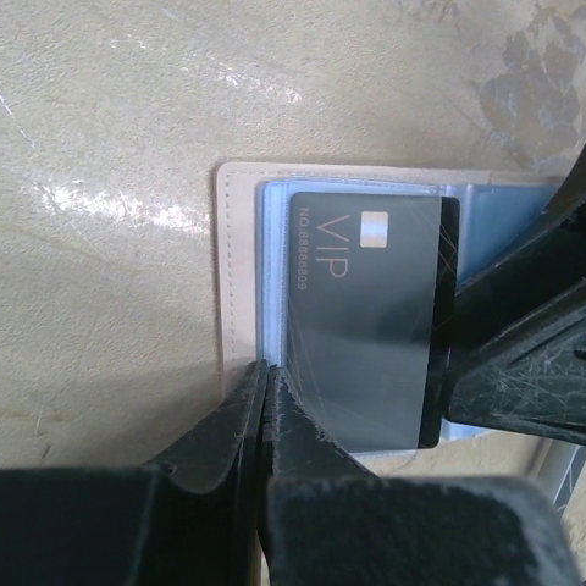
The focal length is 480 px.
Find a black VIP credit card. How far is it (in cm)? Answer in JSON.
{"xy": [371, 256], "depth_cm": 15.0}
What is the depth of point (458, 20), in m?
0.187
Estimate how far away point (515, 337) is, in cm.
11.5
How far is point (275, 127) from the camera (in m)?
0.148
